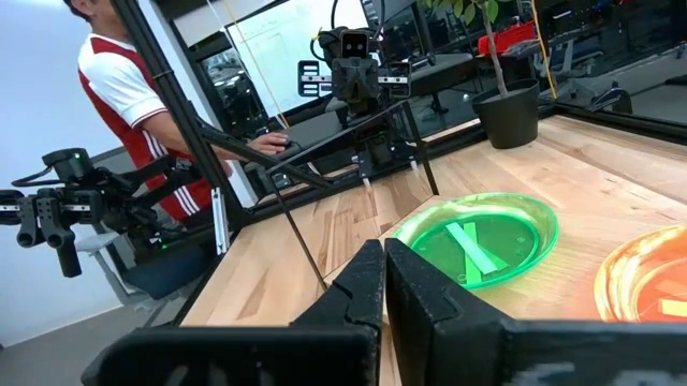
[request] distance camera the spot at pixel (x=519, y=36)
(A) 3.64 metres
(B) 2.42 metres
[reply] (B)
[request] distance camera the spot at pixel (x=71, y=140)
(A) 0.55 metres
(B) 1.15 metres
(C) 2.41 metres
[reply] (C)
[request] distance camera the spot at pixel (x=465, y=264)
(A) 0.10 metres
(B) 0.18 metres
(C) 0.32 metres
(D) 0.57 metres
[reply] (C)
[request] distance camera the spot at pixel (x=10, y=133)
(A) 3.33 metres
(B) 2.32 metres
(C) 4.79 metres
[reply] (B)
